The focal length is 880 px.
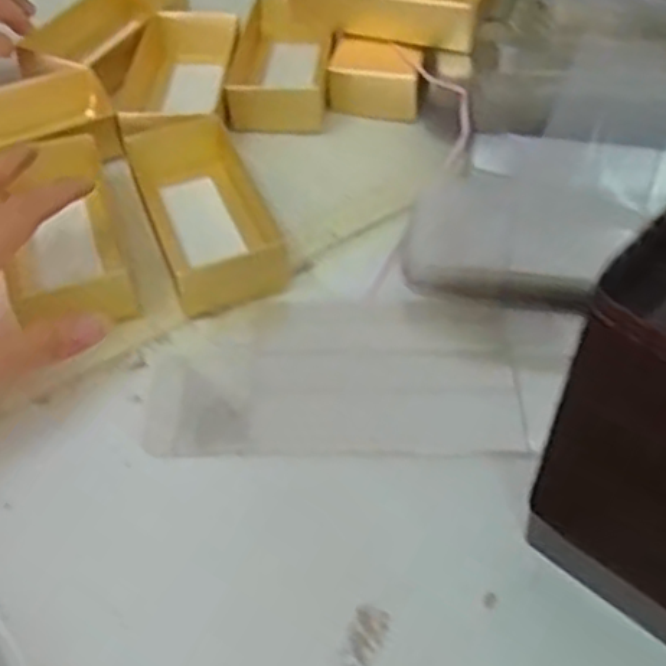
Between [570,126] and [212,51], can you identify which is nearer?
[570,126]

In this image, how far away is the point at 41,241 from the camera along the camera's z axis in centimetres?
46.5

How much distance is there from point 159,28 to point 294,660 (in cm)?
39.9

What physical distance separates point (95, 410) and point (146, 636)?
0.107m

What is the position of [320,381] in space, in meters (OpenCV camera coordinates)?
(-0.006, 0.022, 0.399)

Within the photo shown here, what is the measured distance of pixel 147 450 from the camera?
37.5 centimetres

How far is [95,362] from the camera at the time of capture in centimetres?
40.5

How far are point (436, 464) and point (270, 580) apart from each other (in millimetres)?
83

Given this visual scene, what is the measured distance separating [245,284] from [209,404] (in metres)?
0.065

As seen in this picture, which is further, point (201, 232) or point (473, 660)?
point (201, 232)

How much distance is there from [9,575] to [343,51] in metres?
0.348

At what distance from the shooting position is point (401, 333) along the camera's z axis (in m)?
0.421

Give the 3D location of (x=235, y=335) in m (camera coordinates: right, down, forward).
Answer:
(-0.046, 0.001, 0.417)

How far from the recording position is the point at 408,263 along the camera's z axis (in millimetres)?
423

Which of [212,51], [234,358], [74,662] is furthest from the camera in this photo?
[212,51]

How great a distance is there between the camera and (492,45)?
538 mm

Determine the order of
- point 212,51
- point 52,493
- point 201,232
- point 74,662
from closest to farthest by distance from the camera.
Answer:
point 74,662, point 52,493, point 201,232, point 212,51

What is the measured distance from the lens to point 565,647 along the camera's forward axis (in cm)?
31.8

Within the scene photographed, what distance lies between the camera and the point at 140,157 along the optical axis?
18.95 inches

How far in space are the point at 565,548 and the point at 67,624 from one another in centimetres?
18.2

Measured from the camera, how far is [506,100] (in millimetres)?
465

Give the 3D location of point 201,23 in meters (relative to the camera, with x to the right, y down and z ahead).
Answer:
(-0.084, -0.196, 0.553)

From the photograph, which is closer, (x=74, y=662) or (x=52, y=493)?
(x=74, y=662)
